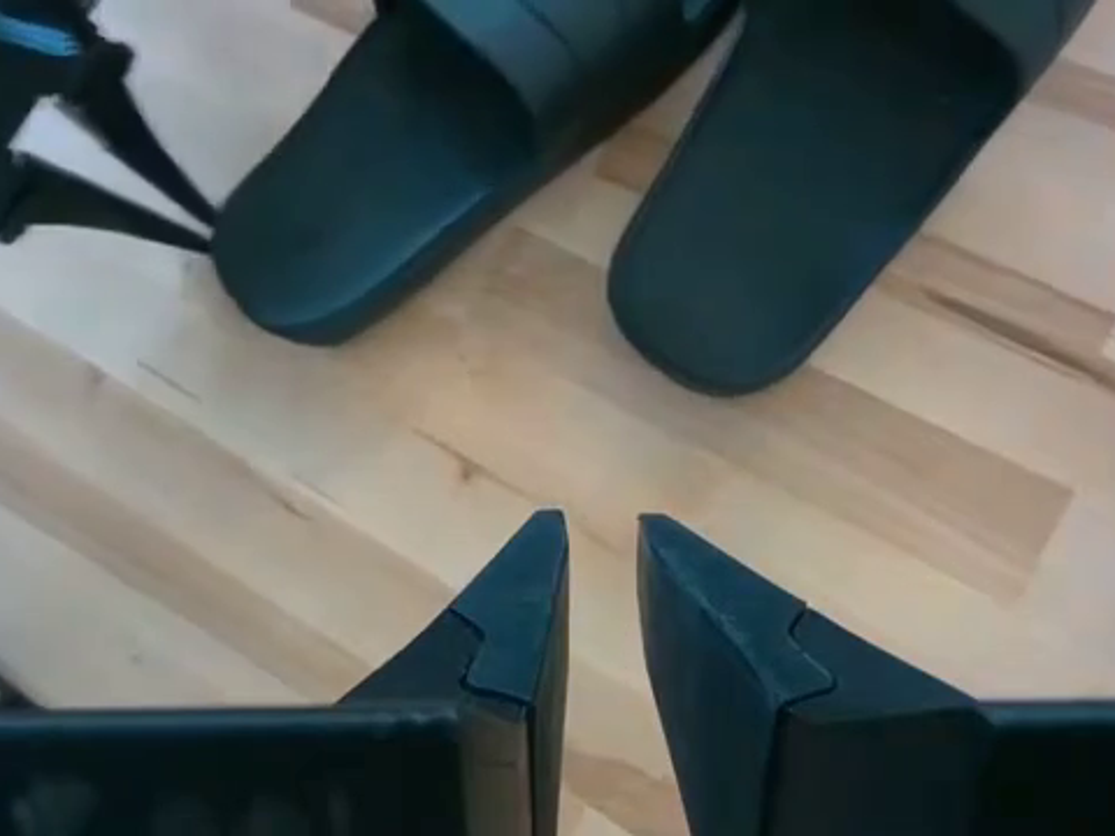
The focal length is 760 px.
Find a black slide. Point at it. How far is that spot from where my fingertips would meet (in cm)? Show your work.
Where the fingertips would meet: pixel (622, 548), depth ≈ 10.9 cm
Black slide: pixel (862, 96), depth ≈ 24.3 cm
Forward = object depth - fingertip depth = 24.3 - 10.9 = 13.4 cm
Right of the fingertips ≈ 9.2 cm
Down from the fingertips ≈ -12.4 cm
Total distance = √(forward² + right² + down²) = √(13.4² + 9.2² + (-12.4)²) = 20.4 cm
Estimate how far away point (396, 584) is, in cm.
29.3
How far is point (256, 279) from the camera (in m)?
0.287
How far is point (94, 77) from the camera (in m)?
0.243
